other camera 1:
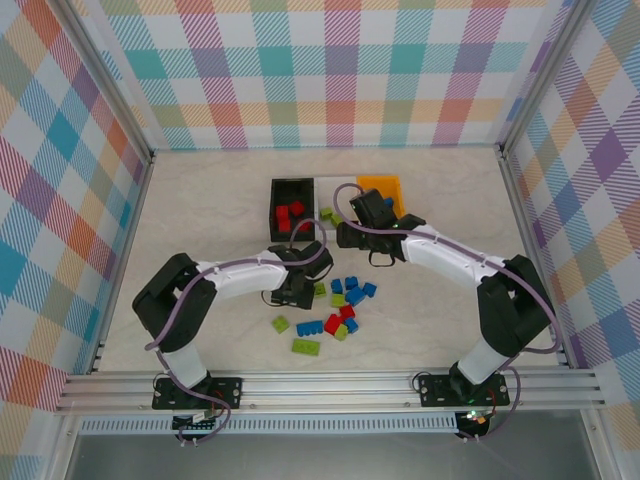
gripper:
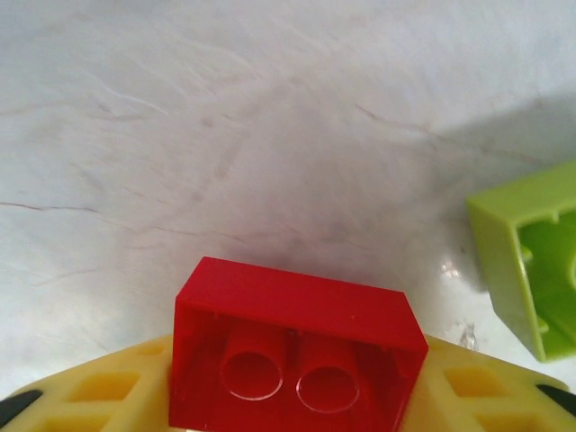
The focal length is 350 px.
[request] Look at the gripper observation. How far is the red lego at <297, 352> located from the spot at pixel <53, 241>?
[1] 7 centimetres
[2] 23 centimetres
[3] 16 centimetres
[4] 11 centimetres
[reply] 1
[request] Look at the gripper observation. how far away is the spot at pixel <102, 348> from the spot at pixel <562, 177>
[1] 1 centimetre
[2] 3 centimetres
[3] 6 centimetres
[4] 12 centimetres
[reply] 4
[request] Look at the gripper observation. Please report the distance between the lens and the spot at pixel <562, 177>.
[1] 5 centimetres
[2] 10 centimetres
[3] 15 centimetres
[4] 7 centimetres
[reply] 4
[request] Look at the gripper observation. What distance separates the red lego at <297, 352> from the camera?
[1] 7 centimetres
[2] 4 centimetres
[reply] 1
